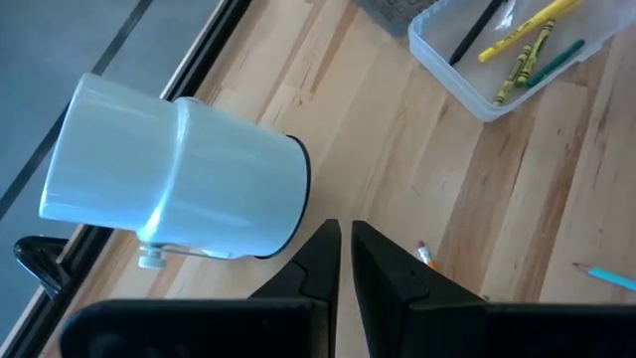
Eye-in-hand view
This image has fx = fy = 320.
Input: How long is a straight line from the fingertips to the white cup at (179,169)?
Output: about 5.0 in
